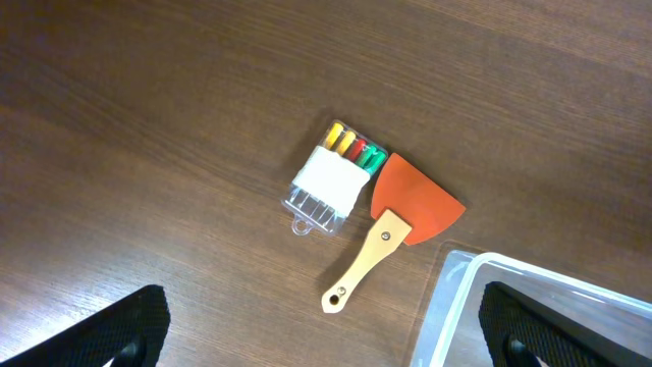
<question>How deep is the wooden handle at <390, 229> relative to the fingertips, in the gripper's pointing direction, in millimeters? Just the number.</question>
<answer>228</answer>
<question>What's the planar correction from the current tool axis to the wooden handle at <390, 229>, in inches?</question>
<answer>2.7 right, then 5.1 down</answer>
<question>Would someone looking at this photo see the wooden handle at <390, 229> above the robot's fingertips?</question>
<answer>yes</answer>
